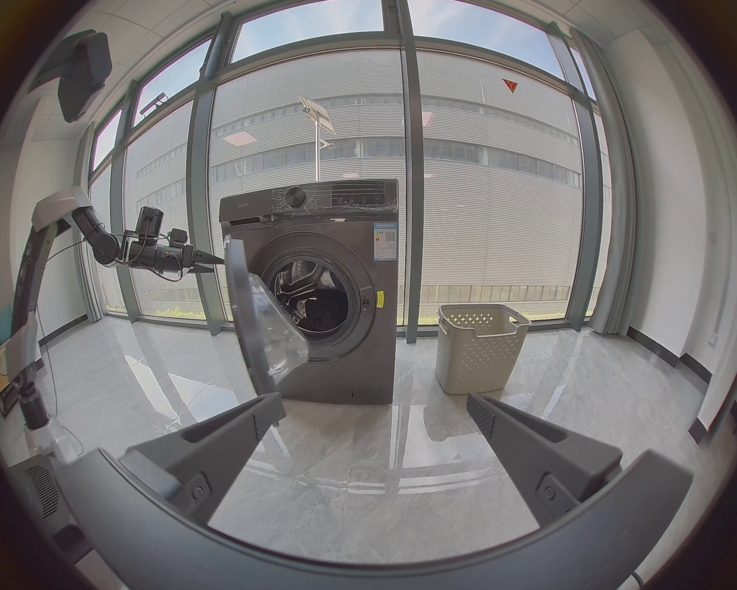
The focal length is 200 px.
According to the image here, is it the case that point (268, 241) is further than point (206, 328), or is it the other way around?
point (206, 328)

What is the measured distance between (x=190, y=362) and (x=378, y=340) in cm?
121.2

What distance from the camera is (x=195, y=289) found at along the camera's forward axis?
1343 millimetres

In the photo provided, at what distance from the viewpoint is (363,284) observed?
0.604 m

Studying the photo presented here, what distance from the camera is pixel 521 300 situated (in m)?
1.252

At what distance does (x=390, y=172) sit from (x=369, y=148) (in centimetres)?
19.5

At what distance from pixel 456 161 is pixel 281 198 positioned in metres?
1.021

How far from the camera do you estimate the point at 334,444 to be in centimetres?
59.2

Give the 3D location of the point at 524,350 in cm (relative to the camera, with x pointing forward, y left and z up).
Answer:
(105.2, -98.2, -35.7)

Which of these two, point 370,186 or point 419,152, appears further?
point 419,152

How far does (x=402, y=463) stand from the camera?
521 millimetres

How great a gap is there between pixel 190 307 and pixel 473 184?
2389 mm

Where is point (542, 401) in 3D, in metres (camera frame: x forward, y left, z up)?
(0.662, -0.788, -0.486)

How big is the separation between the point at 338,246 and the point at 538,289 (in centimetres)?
150.7

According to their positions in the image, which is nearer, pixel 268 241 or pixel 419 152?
pixel 268 241

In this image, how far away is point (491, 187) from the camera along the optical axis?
40.23 inches

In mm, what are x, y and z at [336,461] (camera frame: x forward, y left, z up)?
(529, 108, -544)

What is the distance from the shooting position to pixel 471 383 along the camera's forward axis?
2.495ft

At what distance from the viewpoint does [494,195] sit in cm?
103.7

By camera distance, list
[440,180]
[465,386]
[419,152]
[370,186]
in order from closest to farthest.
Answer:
[370,186] < [465,386] < [419,152] < [440,180]

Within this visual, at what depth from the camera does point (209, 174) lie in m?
1.052

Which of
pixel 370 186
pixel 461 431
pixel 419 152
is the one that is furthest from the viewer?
pixel 419 152

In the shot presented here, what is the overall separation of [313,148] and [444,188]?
0.813 metres
